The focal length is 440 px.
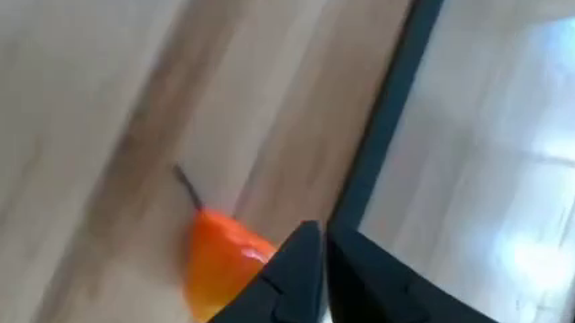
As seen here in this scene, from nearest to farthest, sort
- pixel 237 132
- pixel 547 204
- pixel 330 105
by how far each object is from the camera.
pixel 237 132 < pixel 330 105 < pixel 547 204

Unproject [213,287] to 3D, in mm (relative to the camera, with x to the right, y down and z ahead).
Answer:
(-22, 37, 128)

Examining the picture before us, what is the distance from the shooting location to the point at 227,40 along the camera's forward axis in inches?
5.20

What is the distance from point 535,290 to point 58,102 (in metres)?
0.32

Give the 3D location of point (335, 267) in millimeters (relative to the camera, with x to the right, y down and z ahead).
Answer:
(10, 21, 88)

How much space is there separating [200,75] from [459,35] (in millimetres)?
133

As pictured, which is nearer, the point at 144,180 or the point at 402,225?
the point at 144,180

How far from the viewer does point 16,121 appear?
0.335ft

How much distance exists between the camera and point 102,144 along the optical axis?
0.376 ft

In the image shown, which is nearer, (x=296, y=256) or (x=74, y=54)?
(x=296, y=256)

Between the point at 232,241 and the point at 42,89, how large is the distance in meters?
0.07

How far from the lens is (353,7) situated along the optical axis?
160 mm

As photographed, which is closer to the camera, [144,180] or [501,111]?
[144,180]

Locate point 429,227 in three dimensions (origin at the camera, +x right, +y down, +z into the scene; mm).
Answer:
(69, 32, 211)

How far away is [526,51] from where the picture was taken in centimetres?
24.2

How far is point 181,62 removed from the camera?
12.4 centimetres

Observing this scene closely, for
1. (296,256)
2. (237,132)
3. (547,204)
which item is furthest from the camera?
(547,204)

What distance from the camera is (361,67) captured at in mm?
167

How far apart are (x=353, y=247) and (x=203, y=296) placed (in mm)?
62

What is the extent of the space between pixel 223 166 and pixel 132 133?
30mm

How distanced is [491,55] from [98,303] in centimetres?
20.8

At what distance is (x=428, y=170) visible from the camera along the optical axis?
203 mm

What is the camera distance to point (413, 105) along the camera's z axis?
190mm
